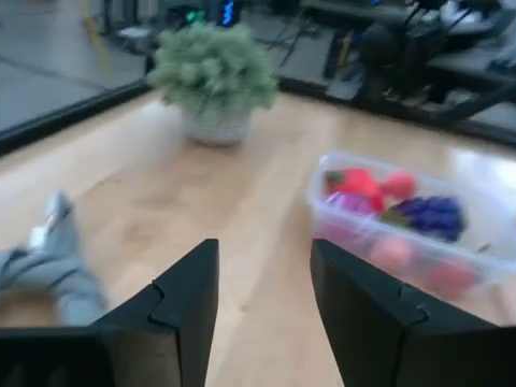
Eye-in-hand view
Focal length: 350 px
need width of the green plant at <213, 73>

about 0.139 meters

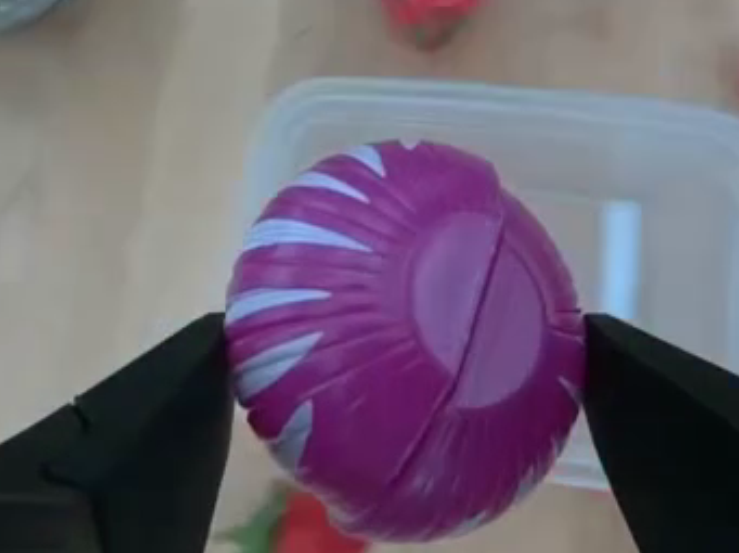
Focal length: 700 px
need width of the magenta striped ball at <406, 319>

about 0.047 meters

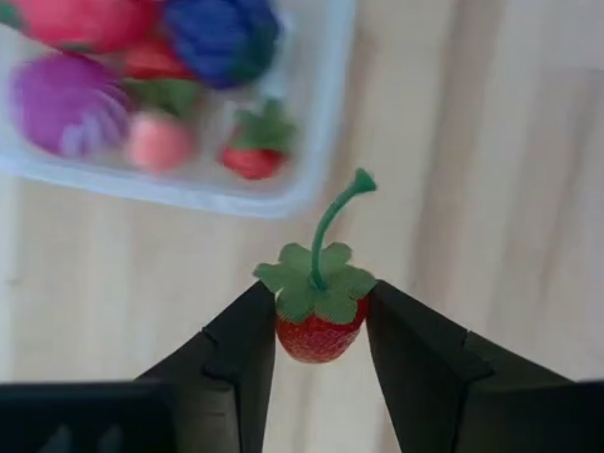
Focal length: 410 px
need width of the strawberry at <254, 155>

about 0.026 meters

